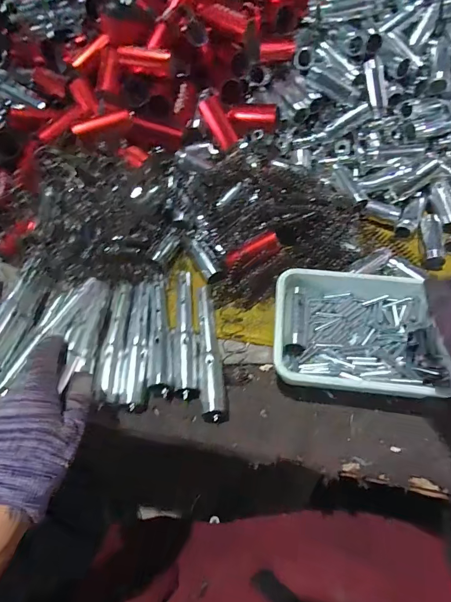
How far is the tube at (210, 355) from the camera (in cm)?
37.0
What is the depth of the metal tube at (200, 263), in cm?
42.2
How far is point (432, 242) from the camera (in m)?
0.428
